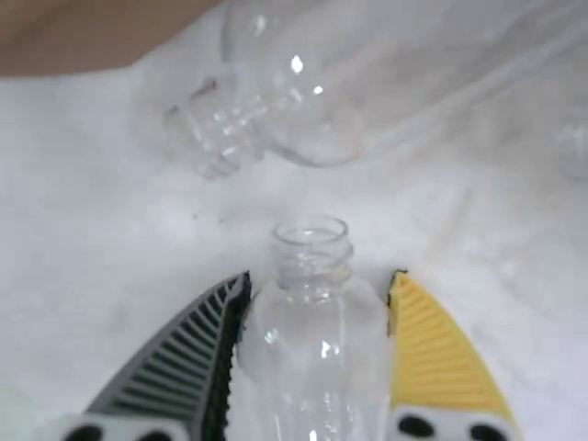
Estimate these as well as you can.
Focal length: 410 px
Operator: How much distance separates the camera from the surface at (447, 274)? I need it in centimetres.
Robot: 12.4
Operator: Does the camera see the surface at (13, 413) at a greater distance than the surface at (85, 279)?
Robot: yes
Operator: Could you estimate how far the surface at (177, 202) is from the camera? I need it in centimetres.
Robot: 12.2
